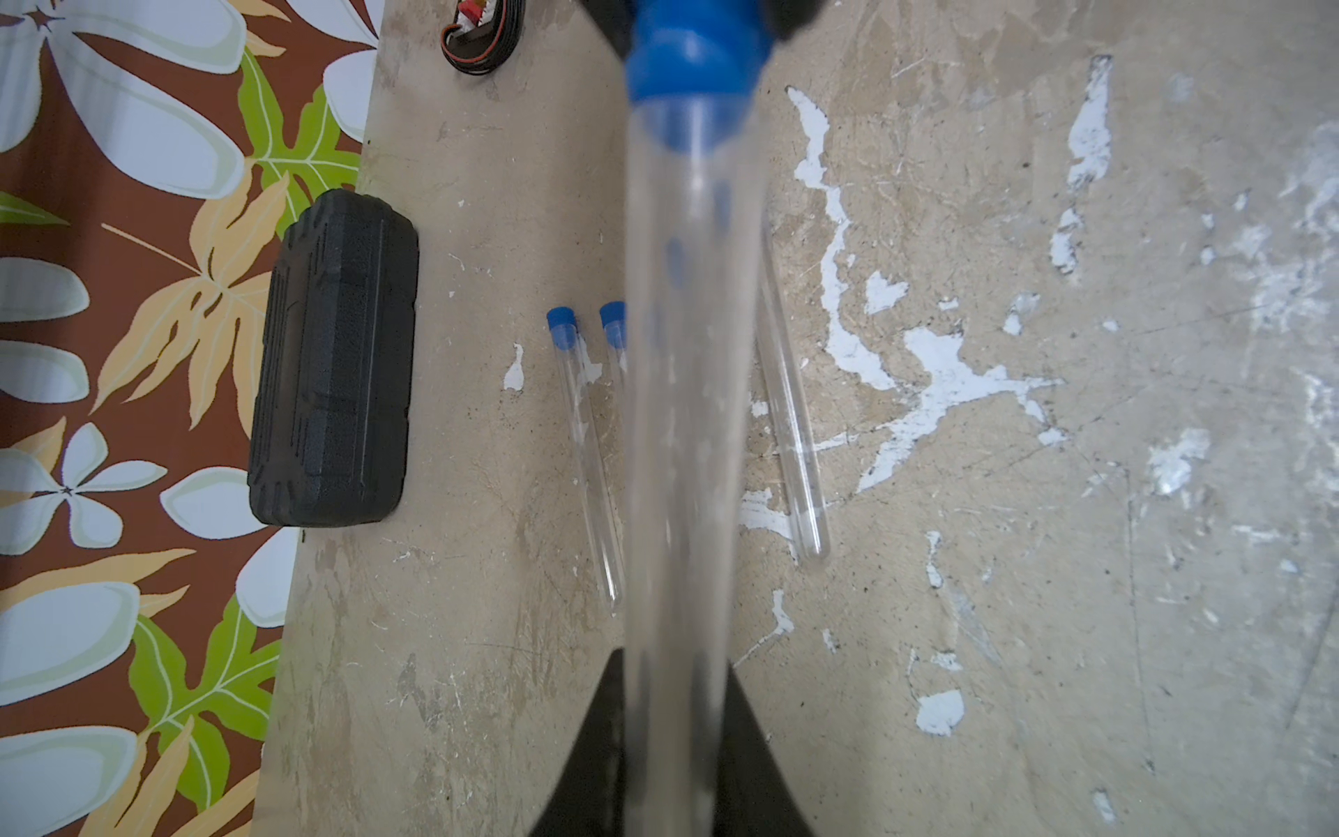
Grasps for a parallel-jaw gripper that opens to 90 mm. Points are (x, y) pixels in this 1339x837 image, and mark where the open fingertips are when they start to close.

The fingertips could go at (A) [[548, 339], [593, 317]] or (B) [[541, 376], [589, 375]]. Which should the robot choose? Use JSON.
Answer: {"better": "A", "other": "misses"}

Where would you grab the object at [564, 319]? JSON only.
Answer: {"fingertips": [[547, 338], [592, 322]]}

